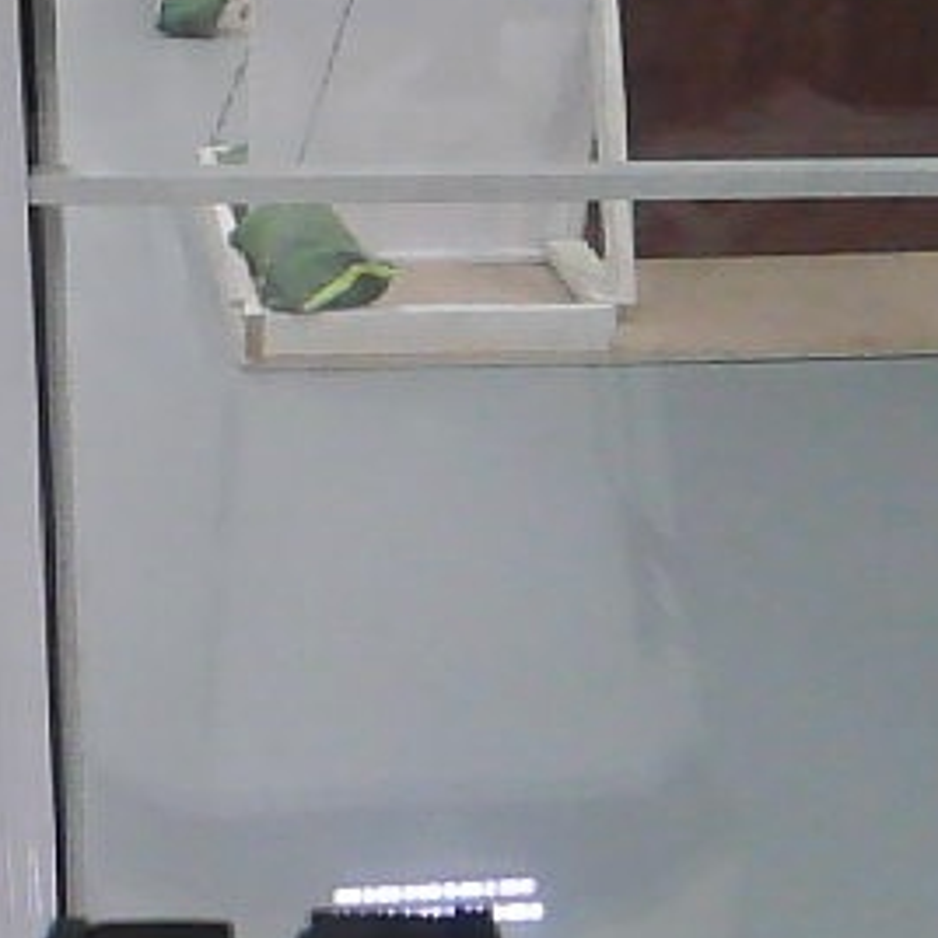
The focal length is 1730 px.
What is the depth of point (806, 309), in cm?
57.0
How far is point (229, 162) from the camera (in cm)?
52.9
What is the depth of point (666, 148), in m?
0.54
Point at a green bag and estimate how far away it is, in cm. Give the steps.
Position in the image: (309, 267)
Opposite edges: (251, 210), (353, 306)
Apparent span = sqrt((353 - 251)**2 + (306 - 210)**2) = 140 px
True span ~ 4.5 cm
Distance = focal length * true span / apparent span = 1730 * 4.5 / 140 = 55.6 cm
